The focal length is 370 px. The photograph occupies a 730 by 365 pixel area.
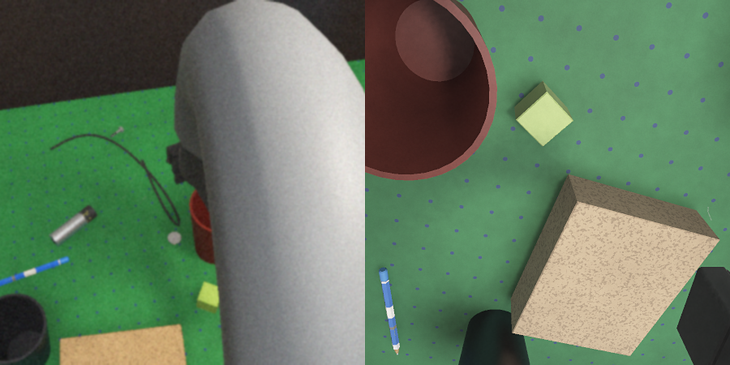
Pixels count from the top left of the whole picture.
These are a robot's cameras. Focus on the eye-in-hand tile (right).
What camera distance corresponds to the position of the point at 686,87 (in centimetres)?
26.9

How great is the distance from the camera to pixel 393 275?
12.87 inches

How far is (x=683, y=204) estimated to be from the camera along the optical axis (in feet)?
1.05

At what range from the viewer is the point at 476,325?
0.35 metres

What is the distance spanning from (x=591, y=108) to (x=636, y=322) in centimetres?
18.9

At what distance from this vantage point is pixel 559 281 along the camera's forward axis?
29.6 centimetres

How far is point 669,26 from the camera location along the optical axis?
247 millimetres

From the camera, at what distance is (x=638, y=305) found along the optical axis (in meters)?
0.32

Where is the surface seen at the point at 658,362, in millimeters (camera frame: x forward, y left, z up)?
(430, -124, -202)

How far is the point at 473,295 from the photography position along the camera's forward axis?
35.0 centimetres

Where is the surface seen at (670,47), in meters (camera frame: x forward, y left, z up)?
(0.254, -0.080, 0.088)

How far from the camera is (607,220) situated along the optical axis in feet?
0.89

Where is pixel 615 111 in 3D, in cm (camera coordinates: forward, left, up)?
(27.2, -4.8, 5.1)

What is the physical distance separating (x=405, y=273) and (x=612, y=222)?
191 millimetres
